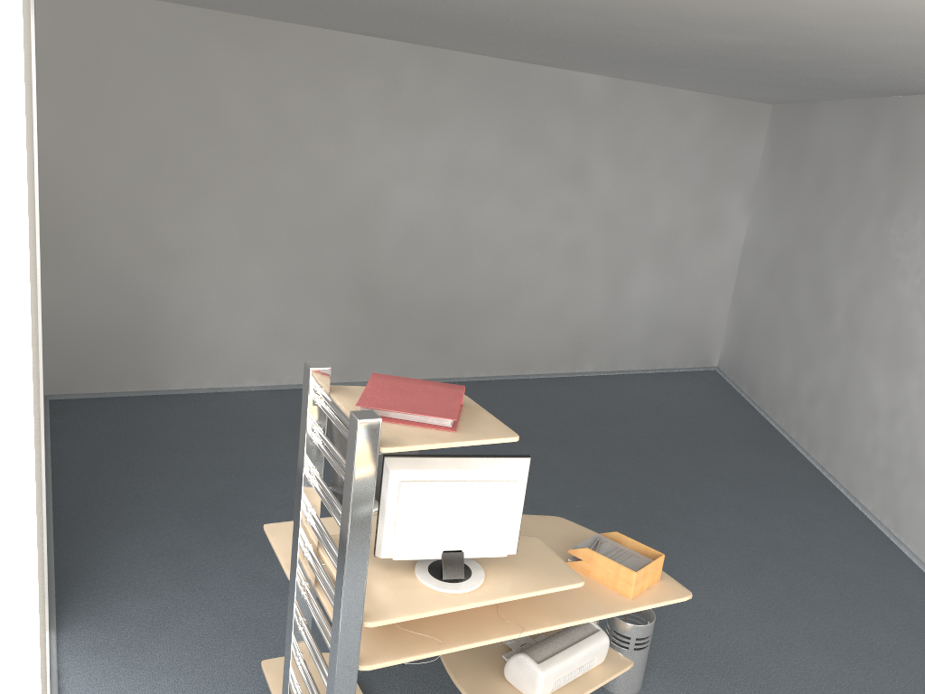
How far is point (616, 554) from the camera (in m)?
3.215
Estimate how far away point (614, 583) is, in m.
3.200
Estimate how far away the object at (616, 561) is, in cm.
321.5
